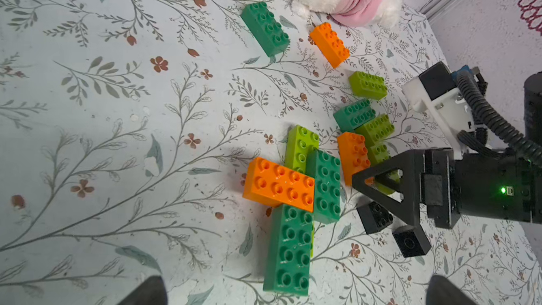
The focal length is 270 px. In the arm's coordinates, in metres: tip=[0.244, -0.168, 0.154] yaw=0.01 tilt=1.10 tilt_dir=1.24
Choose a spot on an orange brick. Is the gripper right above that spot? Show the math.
Orange brick: at (279, 185)
Going straight down, the gripper lands at: (190, 297)
Error right in the image ≈ 0.052 m
Error up in the image ≈ 0.081 m
Image right, in the arm's axes = (cos(yaw), sin(yaw)) = (cos(0.01), sin(0.01)) = (1.000, 0.010)
Image up, in the arm's axes = (-sin(yaw), cos(yaw)) = (-0.010, 1.000)
Move = error right × image right + error up × image up = 0.052 × (1.000, 0.010) + 0.081 × (-0.010, 1.000) = (0.051, 0.082) m
Target = tip + move = (0.244, -0.168) + (0.051, 0.082) = (0.295, -0.086) m
Distance to move = √(0.051² + 0.082²) = 0.097 m
Lined up (within 0.02 m)? 0.097 ≥ 0.02, so no
